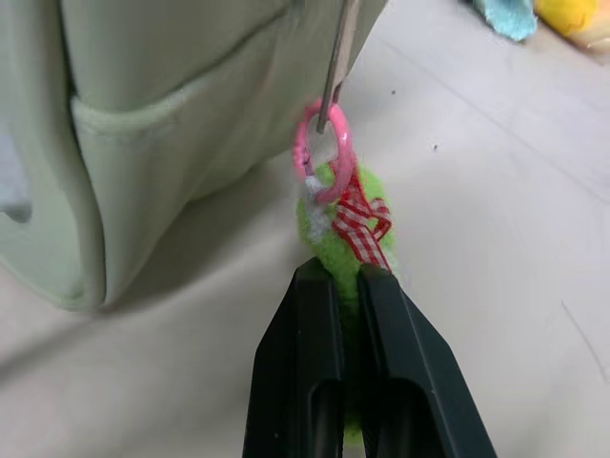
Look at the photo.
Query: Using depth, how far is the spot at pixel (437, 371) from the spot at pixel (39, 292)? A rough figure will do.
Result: 4 in
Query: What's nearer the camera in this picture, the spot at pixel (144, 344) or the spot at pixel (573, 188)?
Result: the spot at pixel (144, 344)
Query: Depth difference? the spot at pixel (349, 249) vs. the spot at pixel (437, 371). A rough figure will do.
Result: 1 in
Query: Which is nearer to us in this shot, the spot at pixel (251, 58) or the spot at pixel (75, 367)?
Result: the spot at pixel (251, 58)
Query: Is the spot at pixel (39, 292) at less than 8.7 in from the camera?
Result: yes
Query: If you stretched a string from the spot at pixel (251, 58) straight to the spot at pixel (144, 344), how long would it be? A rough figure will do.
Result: 3 in
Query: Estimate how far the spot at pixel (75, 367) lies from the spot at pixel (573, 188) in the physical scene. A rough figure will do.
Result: 10 in
